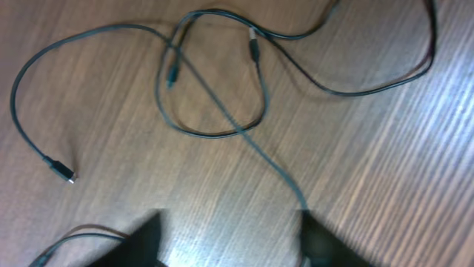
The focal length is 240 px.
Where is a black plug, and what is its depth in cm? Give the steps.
Position in the image: (58, 167)
Endpoints: (45, 158), (74, 180)
Span in the image = √((74 - 45)² + (180 - 158)²) = 36 px
Actual span ≈ 4.0 cm
Depth = focal length · actual span / span in the image = 240 · 4.0 / 36 = 26.7 cm
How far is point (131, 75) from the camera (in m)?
0.266
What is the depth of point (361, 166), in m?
0.234
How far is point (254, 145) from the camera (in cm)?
24.8
